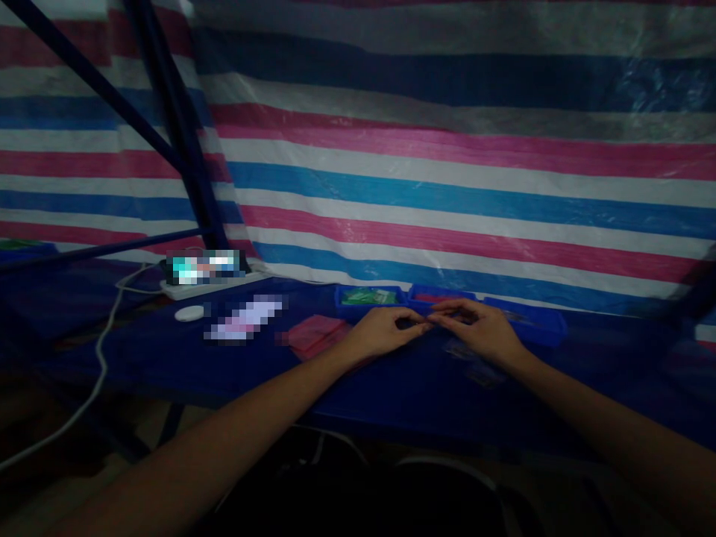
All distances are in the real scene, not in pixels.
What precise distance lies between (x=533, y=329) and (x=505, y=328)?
0.146 meters

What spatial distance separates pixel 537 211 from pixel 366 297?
466 millimetres

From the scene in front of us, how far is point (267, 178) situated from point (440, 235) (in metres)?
0.448

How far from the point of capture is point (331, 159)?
0.543 m

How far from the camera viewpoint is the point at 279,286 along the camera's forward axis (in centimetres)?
76.1

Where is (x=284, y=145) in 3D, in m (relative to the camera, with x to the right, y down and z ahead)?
(-0.152, -0.344, 0.544)

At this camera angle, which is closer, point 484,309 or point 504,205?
point 484,309

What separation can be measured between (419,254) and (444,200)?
0.176 m

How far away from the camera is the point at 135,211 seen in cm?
73.3

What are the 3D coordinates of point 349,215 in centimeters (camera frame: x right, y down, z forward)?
(-1.9, -16.8, 58.9)

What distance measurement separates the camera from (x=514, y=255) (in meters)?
0.564

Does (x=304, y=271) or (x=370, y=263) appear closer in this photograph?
(x=370, y=263)

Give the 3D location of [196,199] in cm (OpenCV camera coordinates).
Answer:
(-38.0, -21.6, 63.2)

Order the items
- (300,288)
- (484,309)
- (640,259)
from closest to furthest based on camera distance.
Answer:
(484,309), (640,259), (300,288)

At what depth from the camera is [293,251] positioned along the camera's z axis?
0.705m

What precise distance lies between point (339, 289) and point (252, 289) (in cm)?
27.8

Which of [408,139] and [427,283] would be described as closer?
[408,139]

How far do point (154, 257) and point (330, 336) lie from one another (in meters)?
0.793

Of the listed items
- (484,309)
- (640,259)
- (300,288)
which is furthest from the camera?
(300,288)

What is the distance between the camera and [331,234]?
0.607 meters

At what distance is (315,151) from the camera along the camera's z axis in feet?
1.776

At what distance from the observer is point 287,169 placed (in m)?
0.570

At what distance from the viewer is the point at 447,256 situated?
1.953 feet
